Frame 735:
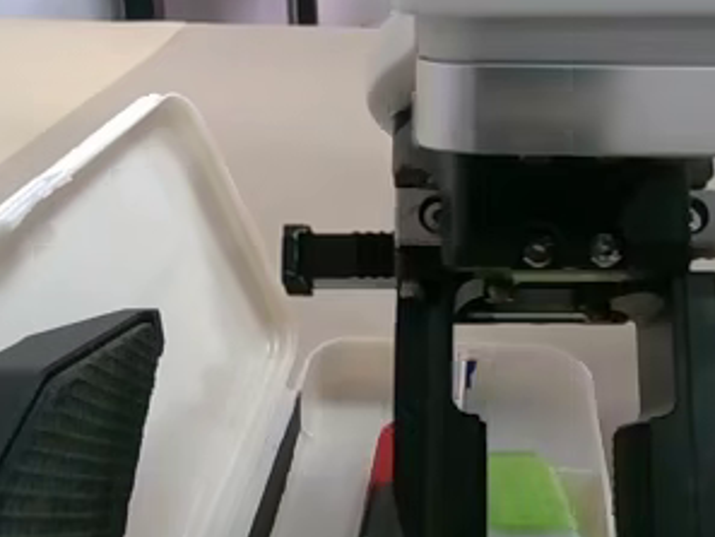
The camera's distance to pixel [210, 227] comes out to 0.27 m.
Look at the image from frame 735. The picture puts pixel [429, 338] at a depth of 0.16 m.
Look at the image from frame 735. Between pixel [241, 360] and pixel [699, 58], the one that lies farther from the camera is pixel [241, 360].
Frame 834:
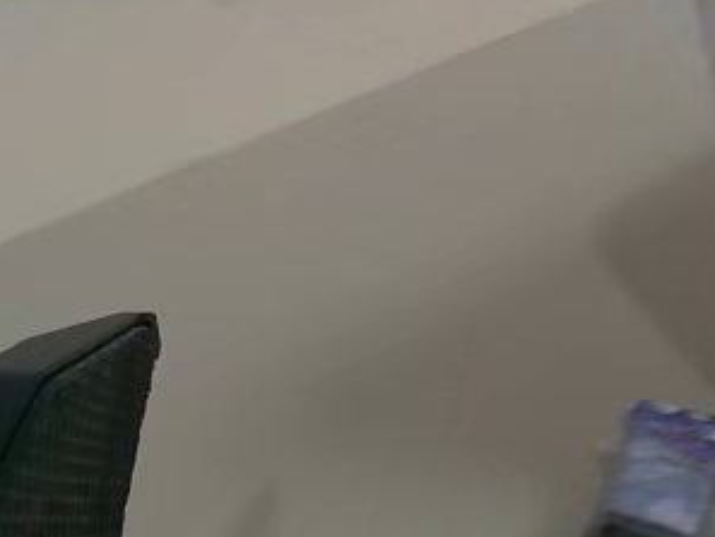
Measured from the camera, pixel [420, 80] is 0.32 m away.
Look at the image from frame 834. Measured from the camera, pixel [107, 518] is 0.09 m away.
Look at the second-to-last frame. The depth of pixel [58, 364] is 0.08 m.
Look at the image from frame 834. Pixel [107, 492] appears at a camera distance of 0.09 m.
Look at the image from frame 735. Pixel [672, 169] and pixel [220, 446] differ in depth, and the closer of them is pixel [672, 169].
